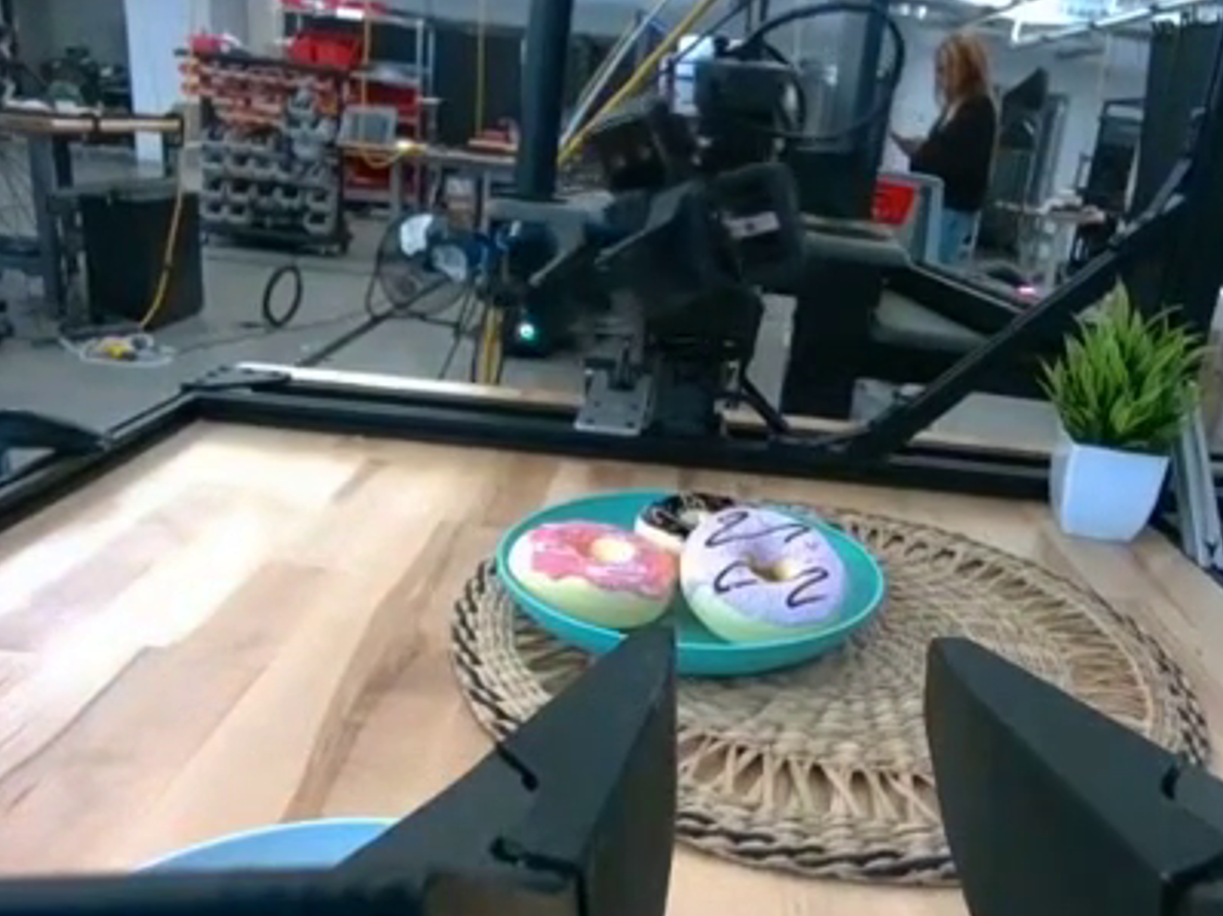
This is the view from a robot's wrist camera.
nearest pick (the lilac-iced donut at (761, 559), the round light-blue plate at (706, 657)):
The round light-blue plate
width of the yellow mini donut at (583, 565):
7.6 centimeters
